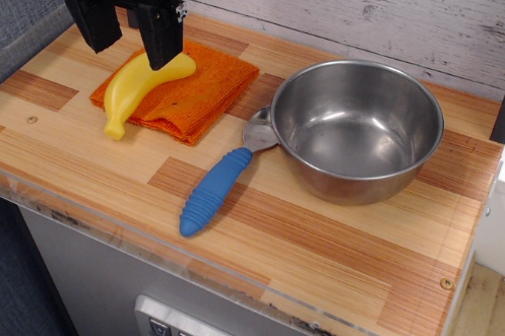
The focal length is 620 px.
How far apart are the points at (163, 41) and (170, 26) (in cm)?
1.8
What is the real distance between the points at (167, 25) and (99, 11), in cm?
6.9
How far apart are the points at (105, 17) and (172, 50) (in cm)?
6.0
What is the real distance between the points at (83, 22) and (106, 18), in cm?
1.9
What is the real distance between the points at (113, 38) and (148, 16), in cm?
8.0
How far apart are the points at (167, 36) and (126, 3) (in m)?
0.032
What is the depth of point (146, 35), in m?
0.385
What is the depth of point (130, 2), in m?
0.390
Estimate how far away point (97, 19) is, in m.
0.424
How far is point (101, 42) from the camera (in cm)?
43.3
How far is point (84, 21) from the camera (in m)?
0.416
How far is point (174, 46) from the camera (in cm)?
40.9
